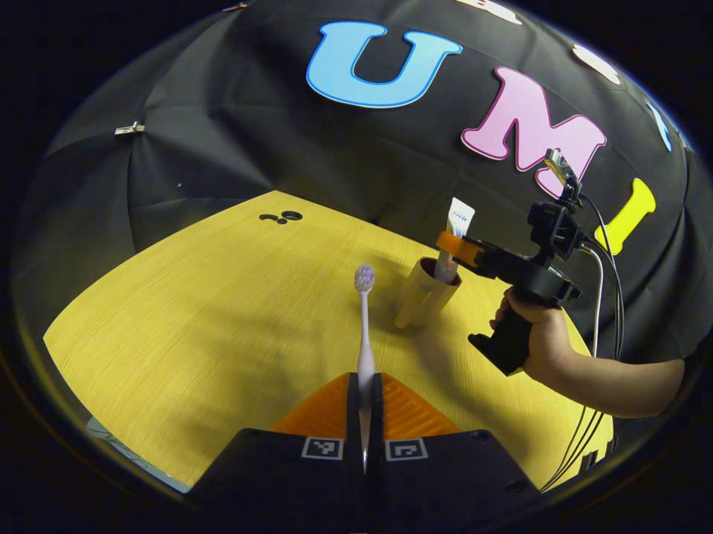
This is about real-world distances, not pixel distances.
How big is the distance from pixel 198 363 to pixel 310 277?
0.782 feet

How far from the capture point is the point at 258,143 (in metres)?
0.510

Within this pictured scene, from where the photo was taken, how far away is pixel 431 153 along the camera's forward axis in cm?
47.1

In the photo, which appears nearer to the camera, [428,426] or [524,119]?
[428,426]

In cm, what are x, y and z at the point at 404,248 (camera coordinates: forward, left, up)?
(60.8, -12.4, 5.4)

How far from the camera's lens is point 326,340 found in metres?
0.290

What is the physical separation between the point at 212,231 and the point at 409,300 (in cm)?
38.9

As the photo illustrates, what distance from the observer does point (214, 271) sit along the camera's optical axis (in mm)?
320

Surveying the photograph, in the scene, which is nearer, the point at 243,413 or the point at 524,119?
the point at 243,413

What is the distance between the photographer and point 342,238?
1.799 ft

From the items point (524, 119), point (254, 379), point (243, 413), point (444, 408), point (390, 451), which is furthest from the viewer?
point (524, 119)

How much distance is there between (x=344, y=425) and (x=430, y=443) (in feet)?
0.125

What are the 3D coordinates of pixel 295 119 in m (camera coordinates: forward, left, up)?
(0.465, 0.155, 0.410)

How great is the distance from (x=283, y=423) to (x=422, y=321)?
306 millimetres

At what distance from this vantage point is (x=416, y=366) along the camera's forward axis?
292 mm

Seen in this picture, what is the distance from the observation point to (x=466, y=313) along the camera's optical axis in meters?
0.439

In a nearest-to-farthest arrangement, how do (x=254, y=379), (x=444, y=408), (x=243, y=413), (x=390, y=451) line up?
1. (x=390, y=451)
2. (x=243, y=413)
3. (x=254, y=379)
4. (x=444, y=408)

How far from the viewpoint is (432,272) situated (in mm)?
376

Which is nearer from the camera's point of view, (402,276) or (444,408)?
(444,408)

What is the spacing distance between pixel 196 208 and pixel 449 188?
0.687 meters

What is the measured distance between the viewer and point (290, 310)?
0.314 m

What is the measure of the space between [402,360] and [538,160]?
577 millimetres

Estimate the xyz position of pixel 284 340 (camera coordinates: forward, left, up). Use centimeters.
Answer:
(26.8, 8.8, -10.1)
